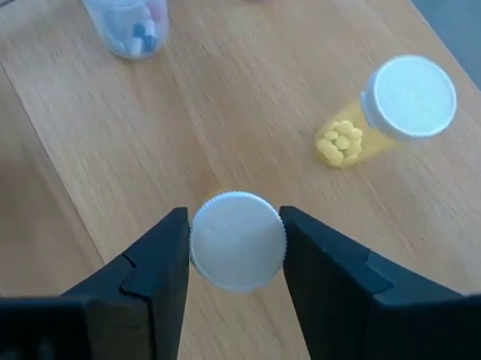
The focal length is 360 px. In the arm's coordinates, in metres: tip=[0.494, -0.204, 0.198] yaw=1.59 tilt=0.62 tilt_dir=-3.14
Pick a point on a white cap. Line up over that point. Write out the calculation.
White cap: pixel (238, 240)
Going straight down, the gripper lands at: (241, 221)
Offset right in the picture ≈ -0.002 m
Offset up in the picture ≈ -0.006 m
Picture right, in the arm's axes = (cos(yaw), sin(yaw)) = (cos(1.59), sin(1.59)) = (-0.019, 1.000)
Picture up, in the arm's axes = (-sin(yaw), cos(yaw)) = (-1.000, -0.019)
Move = offset right × picture right + offset up × picture up = -0.002 × (-0.019, 1.000) + (-0.006) × (-1.000, -0.019) = (0.006, -0.002) m
Goal = tip + move = (0.494, -0.204) + (0.006, -0.002) = (0.500, -0.206) m
Distance to move = √(0.006² + (-0.002)²) = 0.006 m
Lined up before the move (within 0.02 m)? 0.006 < 0.02, so yes
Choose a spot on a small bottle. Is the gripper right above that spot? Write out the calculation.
Small bottle: pixel (403, 110)
Going straight down, the gripper lands at: (241, 221)
Offset right in the picture ≈ 0.048 m
Offset up in the picture ≈ 0.032 m
Picture right, in the arm's axes = (cos(yaw), sin(yaw)) = (cos(1.59), sin(1.59)) = (-0.019, 1.000)
Picture up, in the arm's axes = (-sin(yaw), cos(yaw)) = (-1.000, -0.019)
Move = offset right × picture right + offset up × picture up = 0.048 × (-0.019, 1.000) + 0.032 × (-1.000, -0.019) = (-0.033, 0.047) m
Goal = tip + move = (0.494, -0.204) + (-0.033, 0.047) = (0.461, -0.157) m
Distance to move = √((-0.033)² + 0.047²) = 0.057 m
Lined up (within 0.02 m)? 0.057 ≥ 0.02, so no
